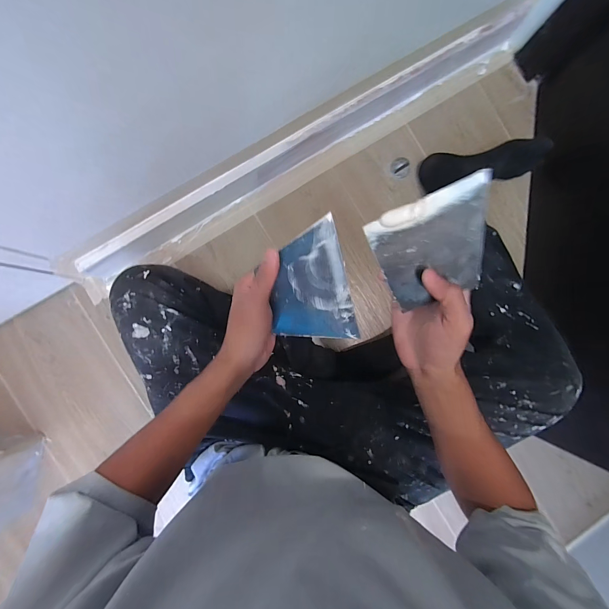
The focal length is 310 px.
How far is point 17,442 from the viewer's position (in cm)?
55.1

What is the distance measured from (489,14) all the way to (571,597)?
0.835m

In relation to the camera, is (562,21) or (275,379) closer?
(275,379)

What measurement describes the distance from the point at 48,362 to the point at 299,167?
0.648 meters

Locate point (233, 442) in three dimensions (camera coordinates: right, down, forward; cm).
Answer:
(-11.2, 21.7, 48.4)

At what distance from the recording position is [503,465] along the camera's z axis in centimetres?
35.5

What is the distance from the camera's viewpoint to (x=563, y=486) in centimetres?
68.5

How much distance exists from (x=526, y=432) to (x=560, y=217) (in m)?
0.485

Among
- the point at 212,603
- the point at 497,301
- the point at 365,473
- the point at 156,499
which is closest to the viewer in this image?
the point at 212,603

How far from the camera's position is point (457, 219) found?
28.5cm

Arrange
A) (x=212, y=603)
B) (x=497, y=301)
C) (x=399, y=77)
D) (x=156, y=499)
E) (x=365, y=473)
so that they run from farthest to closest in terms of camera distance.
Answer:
1. (x=399, y=77)
2. (x=497, y=301)
3. (x=365, y=473)
4. (x=156, y=499)
5. (x=212, y=603)

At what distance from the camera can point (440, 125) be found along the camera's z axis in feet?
2.239

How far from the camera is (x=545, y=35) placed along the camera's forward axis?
616mm

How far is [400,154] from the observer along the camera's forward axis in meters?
0.677

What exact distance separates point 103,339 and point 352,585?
0.616 m

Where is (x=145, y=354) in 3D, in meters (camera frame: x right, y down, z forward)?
(-0.257, 0.081, 0.496)

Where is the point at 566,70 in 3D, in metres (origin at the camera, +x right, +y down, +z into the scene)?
(0.527, -0.471, 0.616)

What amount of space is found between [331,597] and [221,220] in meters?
0.617

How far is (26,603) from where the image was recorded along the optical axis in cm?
21.2

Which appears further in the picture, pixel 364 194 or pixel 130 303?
pixel 364 194

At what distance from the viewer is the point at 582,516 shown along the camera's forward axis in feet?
2.255

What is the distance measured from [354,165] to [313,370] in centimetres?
45.2

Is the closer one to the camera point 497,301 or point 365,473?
point 365,473
